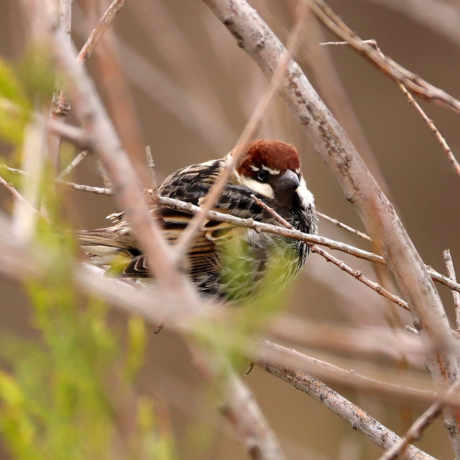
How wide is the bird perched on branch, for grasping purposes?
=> 66 millimetres.
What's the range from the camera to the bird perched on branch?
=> 444 millimetres.
